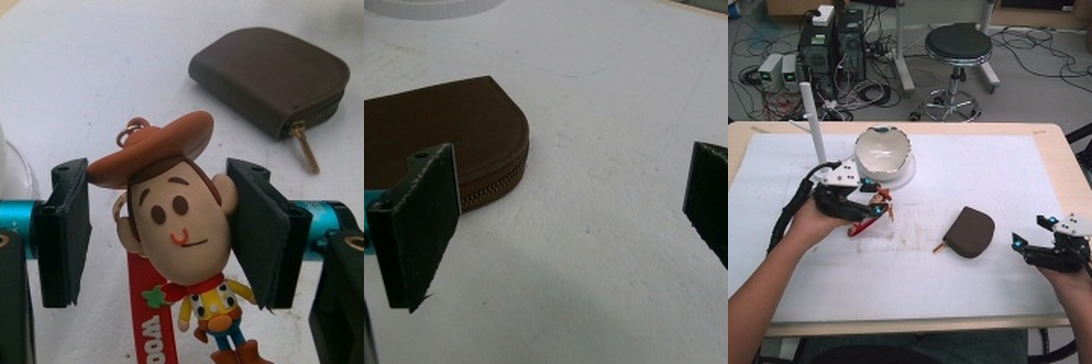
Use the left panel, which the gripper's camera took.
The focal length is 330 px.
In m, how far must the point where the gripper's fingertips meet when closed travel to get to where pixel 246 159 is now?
0.143

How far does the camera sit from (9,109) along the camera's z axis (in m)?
0.273

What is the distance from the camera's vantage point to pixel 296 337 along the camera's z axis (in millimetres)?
172

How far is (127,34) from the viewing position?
0.354 meters

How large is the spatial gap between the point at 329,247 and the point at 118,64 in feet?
0.954

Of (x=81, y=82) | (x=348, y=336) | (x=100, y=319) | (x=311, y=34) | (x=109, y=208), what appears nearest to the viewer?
(x=348, y=336)

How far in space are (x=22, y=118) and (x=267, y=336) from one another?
0.791ft

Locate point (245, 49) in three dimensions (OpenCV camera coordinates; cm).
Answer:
(5.0, -10.9, 28.2)

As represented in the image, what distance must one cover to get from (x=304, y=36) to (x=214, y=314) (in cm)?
34.1

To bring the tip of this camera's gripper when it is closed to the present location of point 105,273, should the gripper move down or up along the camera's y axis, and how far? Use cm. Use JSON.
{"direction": "down", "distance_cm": 4.6}

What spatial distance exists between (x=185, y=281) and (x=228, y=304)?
1.1 cm

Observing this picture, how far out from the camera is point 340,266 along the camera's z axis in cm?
7.0

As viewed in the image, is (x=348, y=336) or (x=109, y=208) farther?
(x=109, y=208)

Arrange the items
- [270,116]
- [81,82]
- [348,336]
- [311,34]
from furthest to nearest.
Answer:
[311,34]
[81,82]
[270,116]
[348,336]

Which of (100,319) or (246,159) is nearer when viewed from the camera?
(100,319)

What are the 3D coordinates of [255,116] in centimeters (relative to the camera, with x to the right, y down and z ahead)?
(5.2, -4.8, 25.2)

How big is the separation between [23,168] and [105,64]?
15.3cm

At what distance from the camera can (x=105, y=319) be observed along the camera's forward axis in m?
0.170

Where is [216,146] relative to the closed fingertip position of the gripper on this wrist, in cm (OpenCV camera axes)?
(3.3, -3.4, 13.8)

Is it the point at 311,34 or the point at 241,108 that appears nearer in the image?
the point at 241,108

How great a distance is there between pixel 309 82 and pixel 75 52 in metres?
0.226

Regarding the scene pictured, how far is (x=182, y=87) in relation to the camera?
0.296 metres

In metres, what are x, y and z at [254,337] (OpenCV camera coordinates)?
(0.035, 0.077, 0.171)

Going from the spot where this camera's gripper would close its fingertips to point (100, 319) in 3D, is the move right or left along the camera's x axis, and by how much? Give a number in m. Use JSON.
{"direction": "left", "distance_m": 0.034}

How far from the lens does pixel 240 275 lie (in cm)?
19.2

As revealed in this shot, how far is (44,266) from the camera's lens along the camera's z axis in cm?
7.6

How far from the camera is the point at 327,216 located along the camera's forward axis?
0.087m
